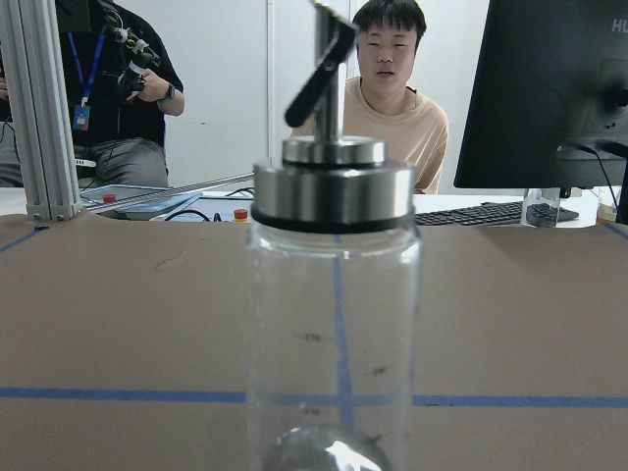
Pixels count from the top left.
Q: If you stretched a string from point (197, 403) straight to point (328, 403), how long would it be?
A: 177 mm
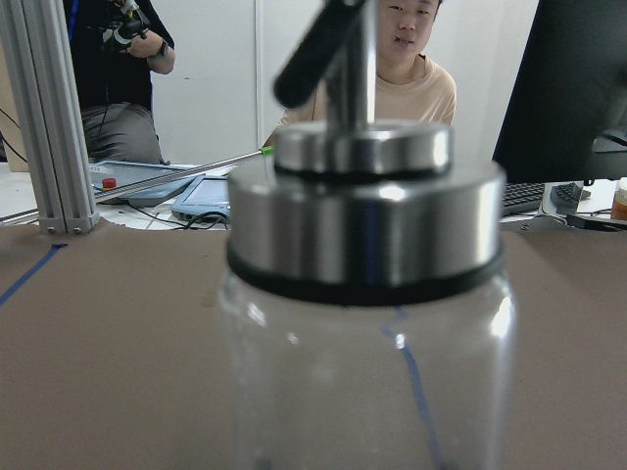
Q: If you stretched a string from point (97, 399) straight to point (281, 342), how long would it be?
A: 159 mm
